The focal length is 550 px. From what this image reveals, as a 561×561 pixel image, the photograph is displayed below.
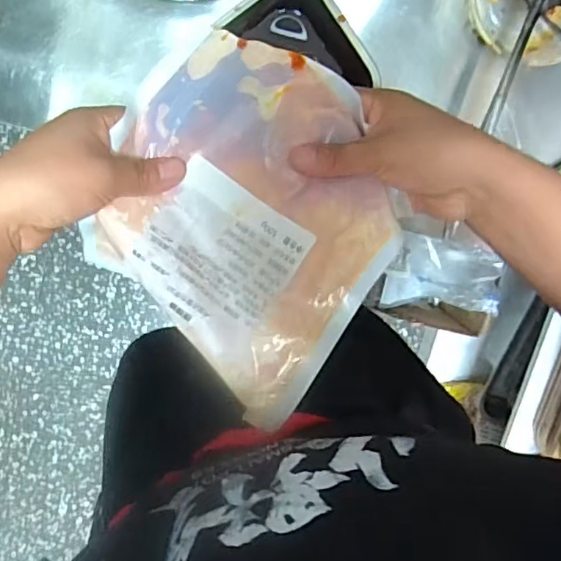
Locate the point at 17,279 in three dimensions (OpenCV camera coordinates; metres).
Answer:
(-0.628, -0.003, 1.288)

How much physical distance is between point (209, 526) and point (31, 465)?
1.357m

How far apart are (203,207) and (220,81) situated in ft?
0.261

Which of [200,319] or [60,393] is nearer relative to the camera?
[200,319]

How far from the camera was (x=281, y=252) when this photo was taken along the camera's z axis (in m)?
0.348

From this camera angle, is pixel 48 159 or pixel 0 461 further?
pixel 0 461

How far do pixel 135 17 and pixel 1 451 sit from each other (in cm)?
125.7

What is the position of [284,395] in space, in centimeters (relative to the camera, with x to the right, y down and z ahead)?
(0.2, 7.1, 35.1)

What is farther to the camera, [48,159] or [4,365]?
[4,365]

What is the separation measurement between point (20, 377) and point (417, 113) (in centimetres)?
129.2

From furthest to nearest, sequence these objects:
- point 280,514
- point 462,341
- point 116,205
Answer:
point 462,341, point 116,205, point 280,514

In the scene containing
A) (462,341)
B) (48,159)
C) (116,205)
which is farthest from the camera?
(462,341)

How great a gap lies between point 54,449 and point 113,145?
1271 mm

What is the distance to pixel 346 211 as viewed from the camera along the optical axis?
34.4cm

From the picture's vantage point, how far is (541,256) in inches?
12.73

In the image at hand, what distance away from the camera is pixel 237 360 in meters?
0.352

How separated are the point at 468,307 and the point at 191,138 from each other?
844 mm

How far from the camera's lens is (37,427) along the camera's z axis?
1.372 meters

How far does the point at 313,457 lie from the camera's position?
0.257 metres

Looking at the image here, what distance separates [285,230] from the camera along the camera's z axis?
350 mm

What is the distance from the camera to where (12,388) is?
4.431 feet

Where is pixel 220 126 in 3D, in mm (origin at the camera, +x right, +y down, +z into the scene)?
(-37, -96, 338)

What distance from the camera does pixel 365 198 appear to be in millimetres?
346
